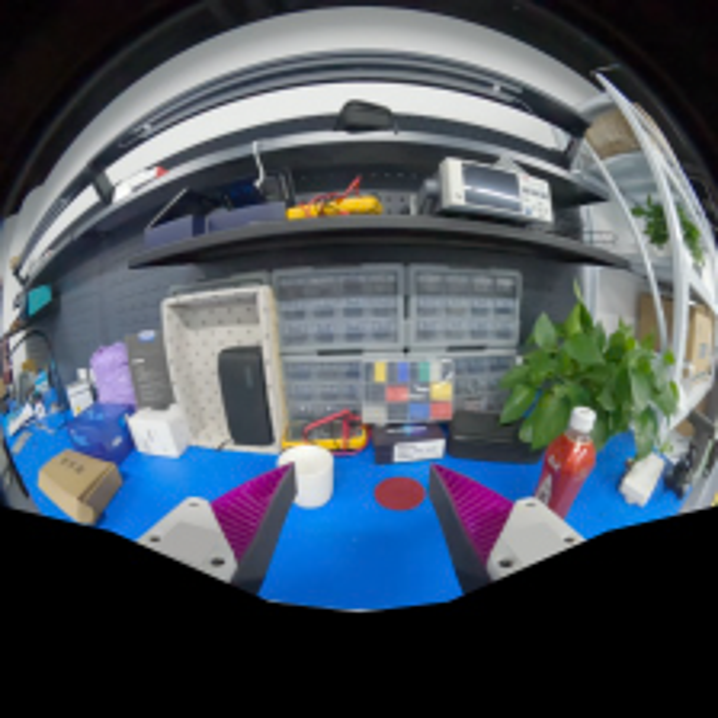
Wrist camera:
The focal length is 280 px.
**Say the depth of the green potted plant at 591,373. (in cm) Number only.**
36.7

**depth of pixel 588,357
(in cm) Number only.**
36.1

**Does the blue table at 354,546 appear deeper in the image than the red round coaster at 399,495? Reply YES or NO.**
NO.

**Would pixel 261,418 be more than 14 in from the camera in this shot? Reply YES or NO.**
YES.

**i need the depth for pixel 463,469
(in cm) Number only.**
49.5

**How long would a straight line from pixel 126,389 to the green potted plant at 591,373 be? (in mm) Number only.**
1136

